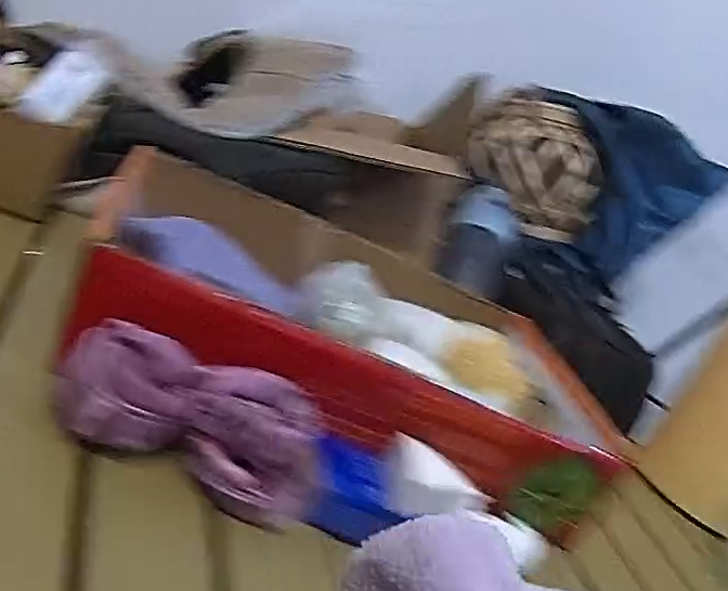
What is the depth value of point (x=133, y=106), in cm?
Looks like 68.1cm.
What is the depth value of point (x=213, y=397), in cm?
Looks like 35.3cm.
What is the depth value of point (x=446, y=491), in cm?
Looks like 37.4cm.
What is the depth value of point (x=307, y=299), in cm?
Looks like 54.9cm.
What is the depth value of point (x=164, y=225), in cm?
Looks like 52.0cm.
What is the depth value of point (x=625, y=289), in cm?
Looks like 138.2cm.
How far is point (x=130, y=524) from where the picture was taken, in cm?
Maybe 30.7cm.
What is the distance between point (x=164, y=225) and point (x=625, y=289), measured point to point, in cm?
Somewhere around 104.4cm.
